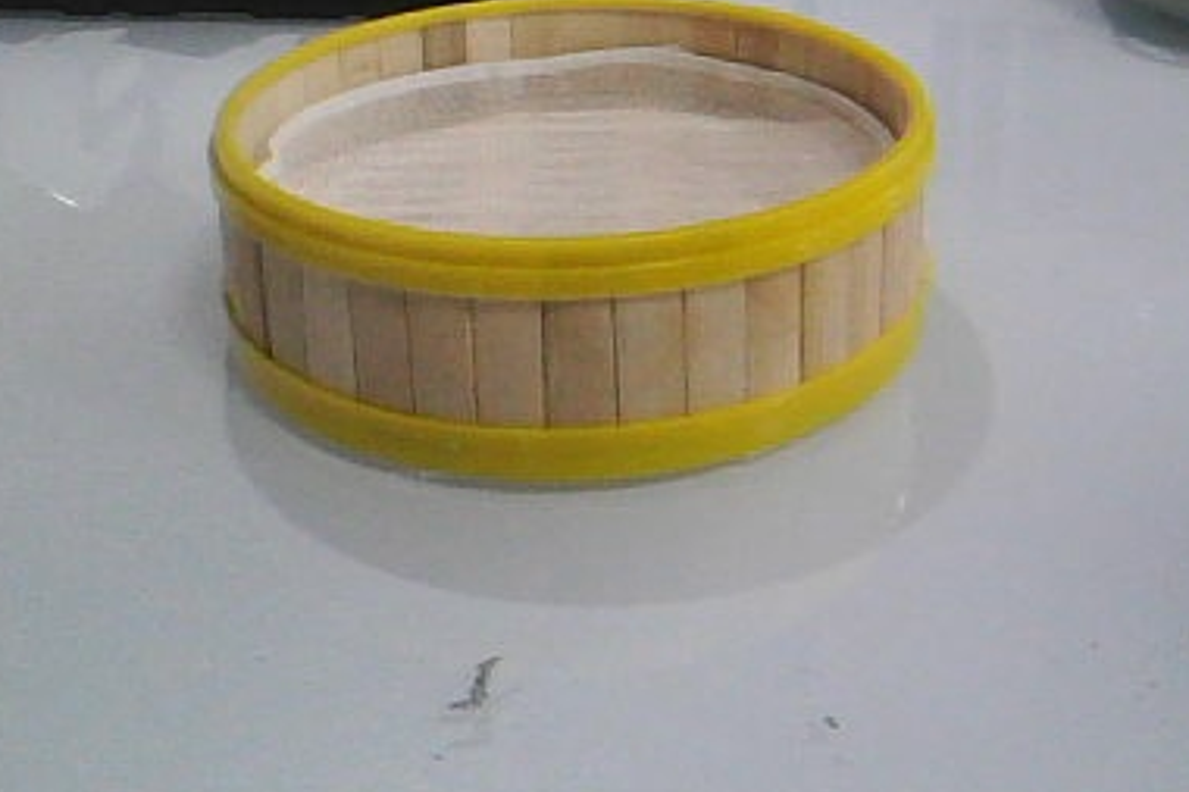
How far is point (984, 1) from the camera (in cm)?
79.2
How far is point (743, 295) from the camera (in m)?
0.394
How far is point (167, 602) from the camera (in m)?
0.366
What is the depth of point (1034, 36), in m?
0.759
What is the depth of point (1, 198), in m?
0.579
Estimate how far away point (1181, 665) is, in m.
0.344
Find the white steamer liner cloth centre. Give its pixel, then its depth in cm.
(520, 145), 54.3 cm
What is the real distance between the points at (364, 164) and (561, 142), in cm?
7.0
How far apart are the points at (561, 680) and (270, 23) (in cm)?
49.2
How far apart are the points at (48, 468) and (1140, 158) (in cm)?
41.2
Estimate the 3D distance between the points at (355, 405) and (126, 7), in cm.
42.7
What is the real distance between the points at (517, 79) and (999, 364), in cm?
21.4
